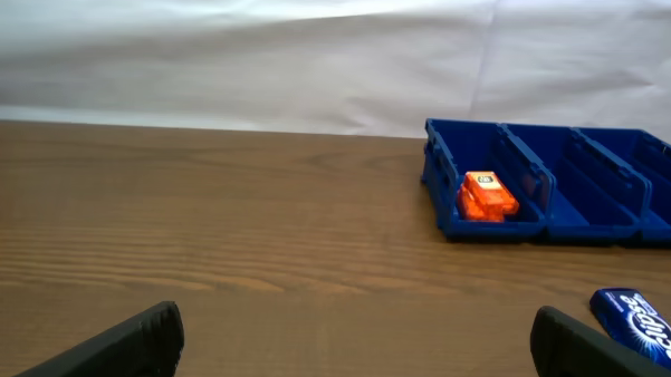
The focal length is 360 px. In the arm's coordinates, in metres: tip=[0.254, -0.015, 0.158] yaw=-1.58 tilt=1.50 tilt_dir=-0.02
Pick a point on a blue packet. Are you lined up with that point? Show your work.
Blue packet: at (650, 325)
Going straight down, the gripper lands: below the picture
Gap right in the picture ~ 0.232 m
Gap up in the picture ~ 0.133 m
Picture right, in the arm's axes = (cos(yaw), sin(yaw)) = (cos(-1.58), sin(-1.58)) = (-0.009, -1.000)
Picture up, in the arm's axes = (-sin(yaw), cos(yaw)) = (1.000, -0.009)
Move = gap right * picture right + gap up * picture up = 0.232 * (-0.009, -1.000) + 0.133 * (1.000, -0.009) = (0.131, -0.233) m
New position = tip + move = (0.254, -0.015) + (0.131, -0.233) = (0.385, -0.248) m
Length of the move = sqrt(0.131**2 + (-0.233)**2) = 0.267 m
Lined up (within 0.02 m)? 0.267 >= 0.02, so no
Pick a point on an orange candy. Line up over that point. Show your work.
Orange candy: at (488, 197)
Going straight down, the gripper lands: below the picture
Gap right in the picture ~ 0.138 m
Gap up in the picture ~ 0.268 m
Picture right, in the arm's axes = (cos(yaw), sin(yaw)) = (cos(-1.58), sin(-1.58)) = (-0.009, -1.000)
Picture up, in the arm's axes = (-sin(yaw), cos(yaw)) = (1.000, -0.009)
Move = gap right * picture right + gap up * picture up = 0.138 * (-0.009, -1.000) + 0.268 * (1.000, -0.009) = (0.267, -0.140) m
New position = tip + move = (0.254, -0.015) + (0.267, -0.140) = (0.521, -0.155) m
Length of the move = sqrt(0.267**2 + (-0.140)**2) = 0.301 m
Lined up before the move (within 0.02 m)? 0.301 >= 0.02, so no
